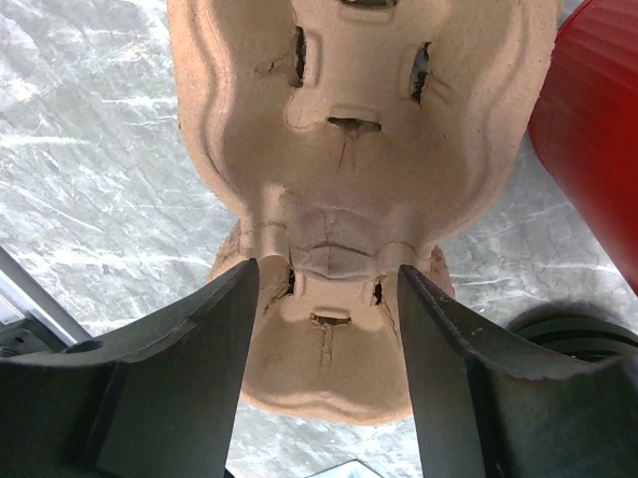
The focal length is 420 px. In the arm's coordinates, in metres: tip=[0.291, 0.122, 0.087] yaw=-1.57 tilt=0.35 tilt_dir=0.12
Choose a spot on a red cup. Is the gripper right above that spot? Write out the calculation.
Red cup: at (609, 127)
Spot straight below the gripper: (326, 272)
Error right in the image: about 0.082 m
Error up in the image: about 0.055 m
Image right, in the arm's axes = (cos(yaw), sin(yaw)) = (cos(-1.57), sin(-1.57)) = (0.001, -1.000)
Image up, in the arm's axes = (-sin(yaw), cos(yaw)) = (1.000, 0.001)
Move = error right * image right + error up * image up = 0.082 * (0.001, -1.000) + 0.055 * (1.000, 0.001) = (0.055, -0.082) m
New position = tip + move = (0.291, 0.122) + (0.055, -0.082) = (0.346, 0.040) m
Length of the move = sqrt(0.055^2 + (-0.082)^2) = 0.099 m
Lined up (within 0.02 m)? 0.099 >= 0.02, so no
